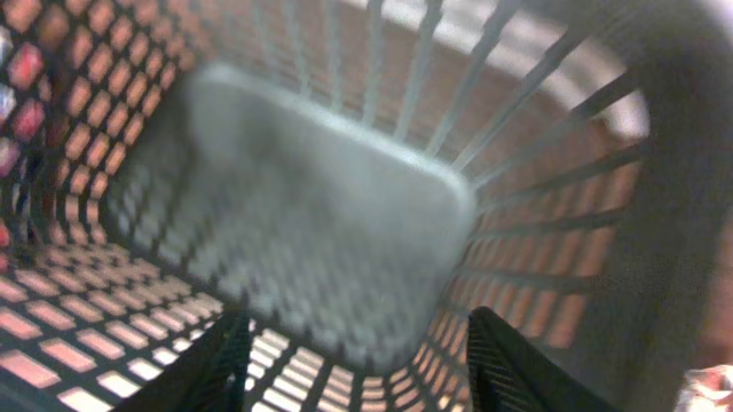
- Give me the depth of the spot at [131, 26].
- Looks like 33.4cm.
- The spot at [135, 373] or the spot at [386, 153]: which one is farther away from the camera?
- The spot at [386, 153] is the more distant one.
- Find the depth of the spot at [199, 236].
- The spot at [199, 236] sits about 38.9cm away.
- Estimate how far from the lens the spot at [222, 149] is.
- Looks like 40.4cm.
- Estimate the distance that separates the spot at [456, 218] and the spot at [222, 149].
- ~26.0cm
